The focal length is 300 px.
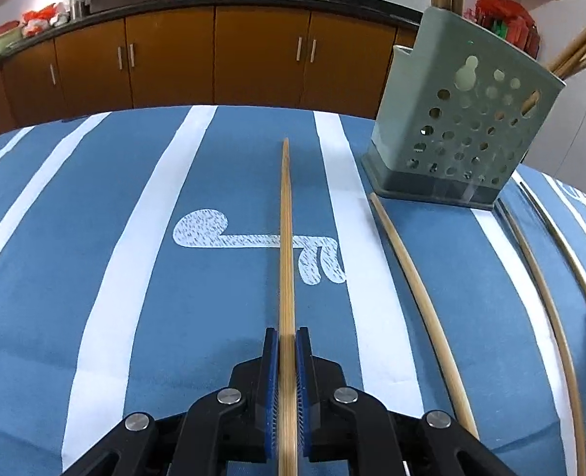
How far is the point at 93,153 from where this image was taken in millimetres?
219

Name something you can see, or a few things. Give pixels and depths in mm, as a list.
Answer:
- bamboo chopstick (286, 248): 162 mm
- green perforated utensil holder (462, 132): 177 mm
- blue-and-white striped cloth (45, 287): 125 mm

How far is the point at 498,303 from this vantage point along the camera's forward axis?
15.9cm

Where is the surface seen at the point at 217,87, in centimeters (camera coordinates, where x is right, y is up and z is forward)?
(-32.0, 65.7, 115.2)

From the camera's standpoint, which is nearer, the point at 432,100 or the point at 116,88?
the point at 432,100

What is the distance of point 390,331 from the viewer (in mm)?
138

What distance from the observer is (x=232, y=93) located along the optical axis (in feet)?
3.882

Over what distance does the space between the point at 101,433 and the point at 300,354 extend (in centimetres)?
9.1

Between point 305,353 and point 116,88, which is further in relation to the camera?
point 116,88

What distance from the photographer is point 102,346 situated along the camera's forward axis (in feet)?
0.364

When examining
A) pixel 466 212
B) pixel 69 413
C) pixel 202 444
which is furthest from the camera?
pixel 466 212

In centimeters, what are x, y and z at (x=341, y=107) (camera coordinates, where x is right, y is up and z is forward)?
(22.5, 60.7, 129.0)

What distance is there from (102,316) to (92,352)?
1.9 centimetres

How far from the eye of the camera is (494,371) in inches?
4.92

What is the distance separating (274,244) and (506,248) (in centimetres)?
18.8

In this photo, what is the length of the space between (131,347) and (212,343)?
3.9 centimetres

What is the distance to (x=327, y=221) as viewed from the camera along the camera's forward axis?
18.8cm

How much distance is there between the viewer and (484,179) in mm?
210
